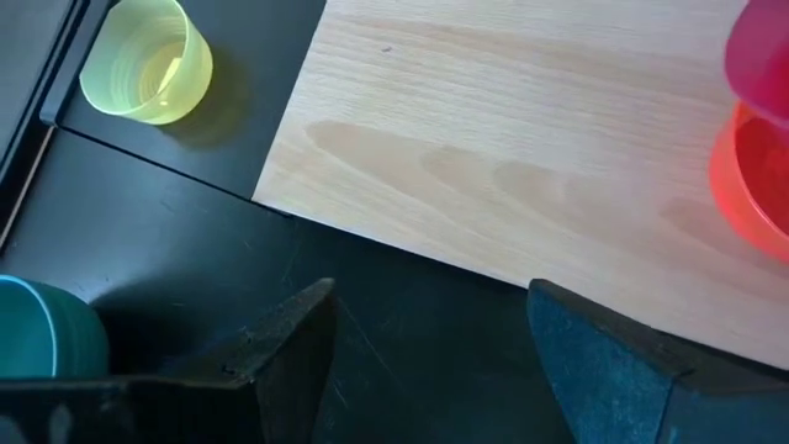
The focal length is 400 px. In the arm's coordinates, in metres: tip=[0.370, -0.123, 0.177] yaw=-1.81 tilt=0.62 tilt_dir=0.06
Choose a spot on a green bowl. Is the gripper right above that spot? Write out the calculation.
Green bowl: pixel (53, 334)
Spot straight below the gripper: (467, 313)
Error right in the image ≈ -0.293 m
Error up in the image ≈ -0.013 m
Image right, in the arm's axes = (cos(yaw), sin(yaw)) = (cos(-1.81), sin(-1.81)) = (-0.237, -0.972)
Image up, in the arm's axes = (-sin(yaw), cos(yaw)) = (0.972, -0.237)
Move = error right × image right + error up × image up = -0.293 × (-0.237, -0.972) + (-0.013) × (0.972, -0.237) = (0.057, 0.288) m
New position = tip + move = (0.370, -0.123) + (0.057, 0.288) = (0.427, 0.165) m
Distance to move = √(0.057² + 0.288²) = 0.294 m
Lined up (within 0.02 m)? 0.294 ≥ 0.02, so no
